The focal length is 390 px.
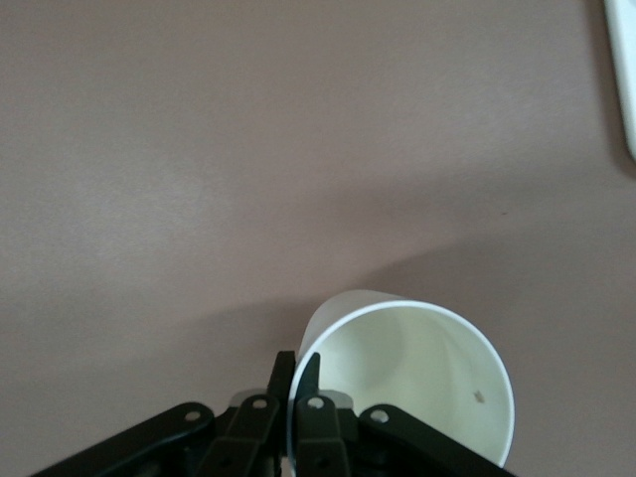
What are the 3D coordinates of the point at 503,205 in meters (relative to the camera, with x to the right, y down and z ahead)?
(0.131, -0.027, 0.275)

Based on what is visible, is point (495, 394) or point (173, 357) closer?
point (495, 394)

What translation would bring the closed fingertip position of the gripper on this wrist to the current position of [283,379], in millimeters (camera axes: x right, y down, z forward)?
(-3, -13, -25)

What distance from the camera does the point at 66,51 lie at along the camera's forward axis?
0.803 feet

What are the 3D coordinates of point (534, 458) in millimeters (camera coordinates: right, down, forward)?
(164, 166, 294)

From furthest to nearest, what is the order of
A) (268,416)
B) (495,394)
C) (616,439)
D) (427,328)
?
(616,439) > (427,328) > (495,394) > (268,416)

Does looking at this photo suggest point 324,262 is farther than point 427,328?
Yes

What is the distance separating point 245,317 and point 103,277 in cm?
9.9

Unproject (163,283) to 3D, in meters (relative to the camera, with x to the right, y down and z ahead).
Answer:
(-0.108, 0.028, 0.263)

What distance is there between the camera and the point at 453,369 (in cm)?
16.8

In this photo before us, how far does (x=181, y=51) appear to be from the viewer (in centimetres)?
25.0

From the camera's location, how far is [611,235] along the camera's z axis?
0.283 meters

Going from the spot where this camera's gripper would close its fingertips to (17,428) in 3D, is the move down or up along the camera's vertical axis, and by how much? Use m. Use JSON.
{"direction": "down", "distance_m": 0.066}

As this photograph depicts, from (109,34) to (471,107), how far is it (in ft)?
0.804

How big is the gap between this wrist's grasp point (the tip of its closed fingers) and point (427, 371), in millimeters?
65

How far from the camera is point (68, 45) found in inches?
9.63

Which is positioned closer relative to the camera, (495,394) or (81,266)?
(495,394)

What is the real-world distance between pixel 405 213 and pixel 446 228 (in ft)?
0.104

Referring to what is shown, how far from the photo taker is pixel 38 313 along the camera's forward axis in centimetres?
25.8

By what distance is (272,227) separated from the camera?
264 millimetres

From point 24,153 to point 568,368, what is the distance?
1.355 ft

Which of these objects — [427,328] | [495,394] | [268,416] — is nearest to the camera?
[268,416]

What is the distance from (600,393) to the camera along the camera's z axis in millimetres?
293

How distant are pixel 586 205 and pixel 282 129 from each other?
227 mm

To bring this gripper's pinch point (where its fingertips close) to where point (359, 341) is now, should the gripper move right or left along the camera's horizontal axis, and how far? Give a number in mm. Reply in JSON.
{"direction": "right", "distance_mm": 31}

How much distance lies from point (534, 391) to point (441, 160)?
0.616ft

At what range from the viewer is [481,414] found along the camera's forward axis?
0.147 m
